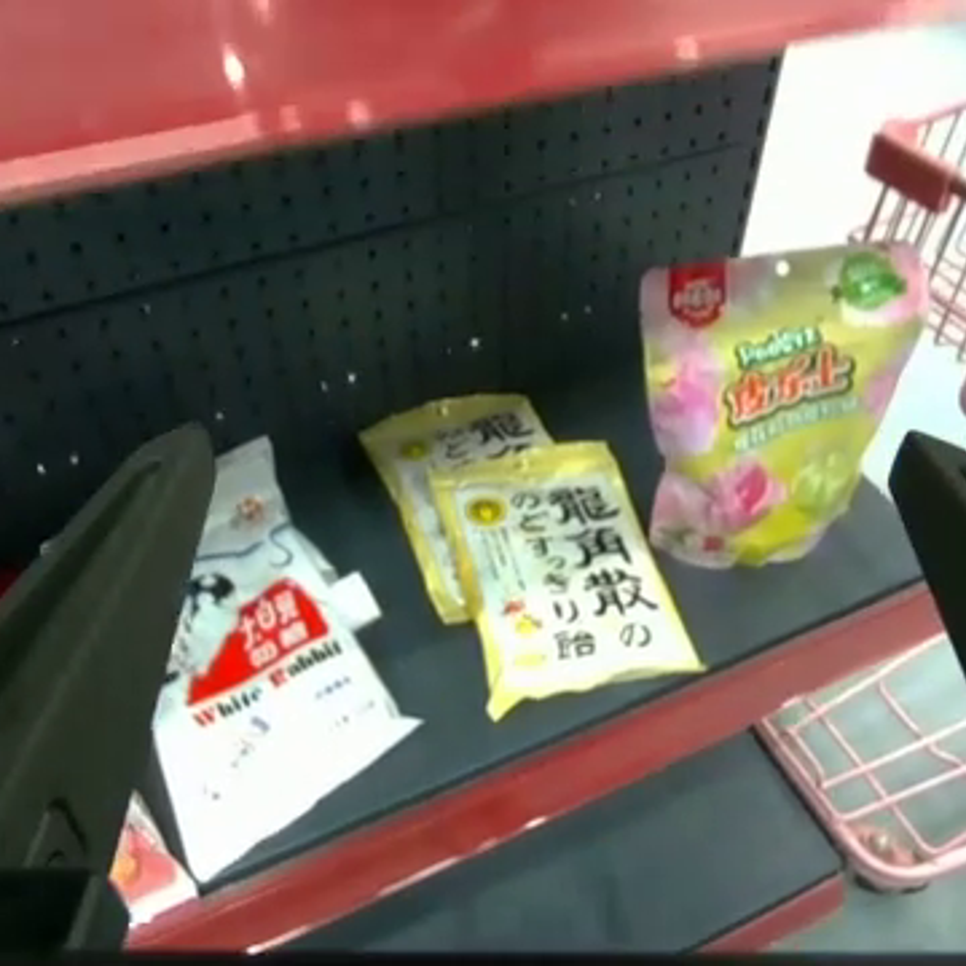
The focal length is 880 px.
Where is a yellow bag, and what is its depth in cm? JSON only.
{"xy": [580, 626], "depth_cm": 52.8}
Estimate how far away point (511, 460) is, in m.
0.624
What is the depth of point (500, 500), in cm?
59.2
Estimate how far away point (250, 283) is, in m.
0.556
